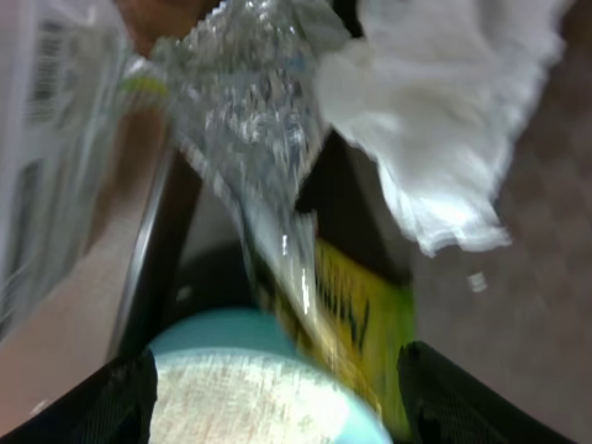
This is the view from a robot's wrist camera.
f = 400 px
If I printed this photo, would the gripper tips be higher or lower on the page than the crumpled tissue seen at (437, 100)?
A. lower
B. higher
A
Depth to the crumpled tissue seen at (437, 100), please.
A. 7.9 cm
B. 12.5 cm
B
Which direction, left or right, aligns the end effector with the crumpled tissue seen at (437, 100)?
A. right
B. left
A
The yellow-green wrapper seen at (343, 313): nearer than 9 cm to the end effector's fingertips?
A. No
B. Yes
B
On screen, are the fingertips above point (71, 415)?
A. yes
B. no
A
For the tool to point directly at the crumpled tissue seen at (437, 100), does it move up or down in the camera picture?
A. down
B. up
B
